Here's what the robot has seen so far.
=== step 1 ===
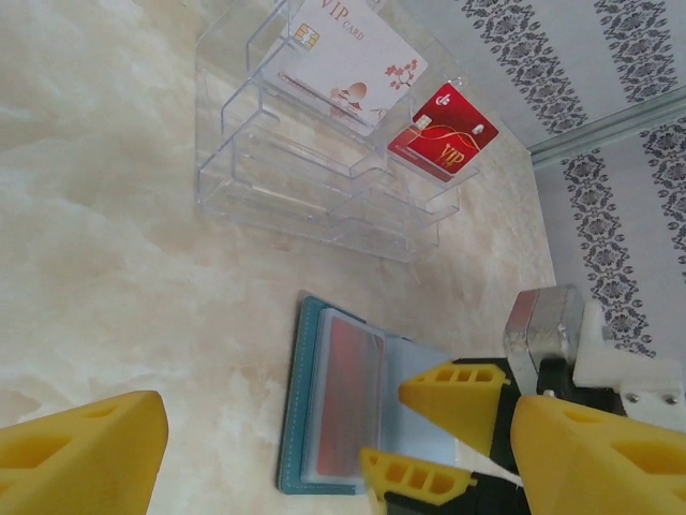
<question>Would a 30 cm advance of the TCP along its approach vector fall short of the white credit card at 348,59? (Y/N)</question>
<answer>N.</answer>
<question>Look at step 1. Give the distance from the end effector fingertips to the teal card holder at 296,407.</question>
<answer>13.7 cm.</answer>
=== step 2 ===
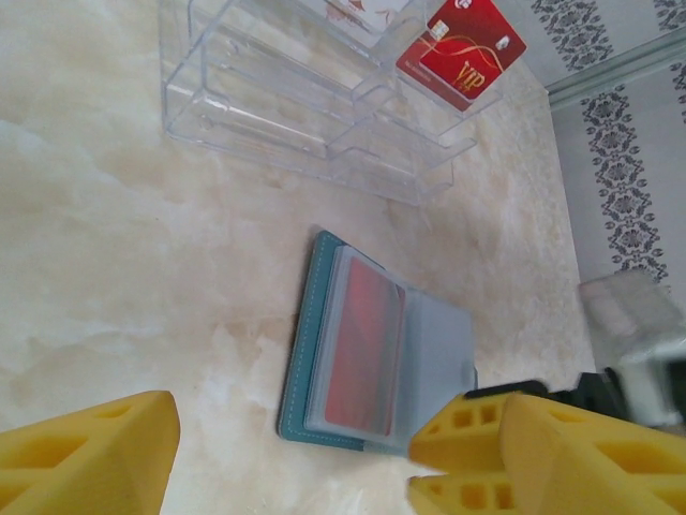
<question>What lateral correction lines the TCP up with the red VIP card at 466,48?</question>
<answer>Right: 7.4 cm.</answer>
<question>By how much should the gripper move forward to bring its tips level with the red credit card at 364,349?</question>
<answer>11.3 cm.</answer>
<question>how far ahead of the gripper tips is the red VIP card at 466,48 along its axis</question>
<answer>20.4 cm.</answer>
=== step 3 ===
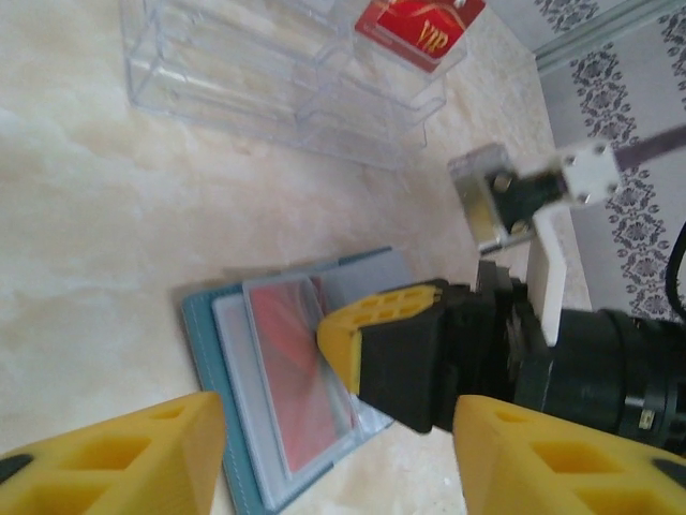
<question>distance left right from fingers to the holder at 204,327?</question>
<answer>Left: 5.7 cm.</answer>
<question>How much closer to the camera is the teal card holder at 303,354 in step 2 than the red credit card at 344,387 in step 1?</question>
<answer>4.8 cm.</answer>
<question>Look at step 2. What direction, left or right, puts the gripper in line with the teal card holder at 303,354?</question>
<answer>Left.</answer>
